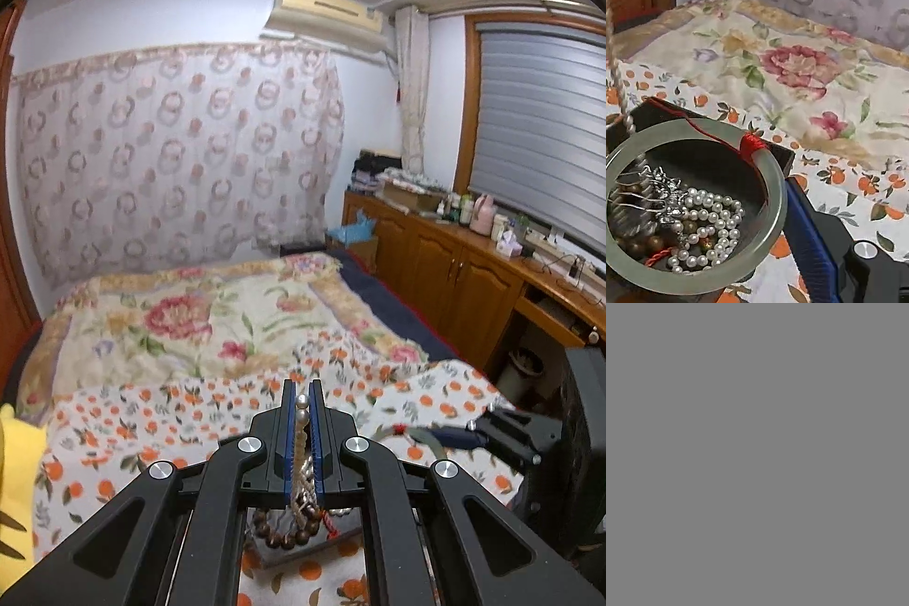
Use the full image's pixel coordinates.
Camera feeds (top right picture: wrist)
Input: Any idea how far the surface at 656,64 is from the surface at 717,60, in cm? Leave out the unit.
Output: 20.1
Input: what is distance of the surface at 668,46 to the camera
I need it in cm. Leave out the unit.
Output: 94.1
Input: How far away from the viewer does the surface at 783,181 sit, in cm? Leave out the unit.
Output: 11.3
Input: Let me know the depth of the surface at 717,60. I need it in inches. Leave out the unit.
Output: 38.6
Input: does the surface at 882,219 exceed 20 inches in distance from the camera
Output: no
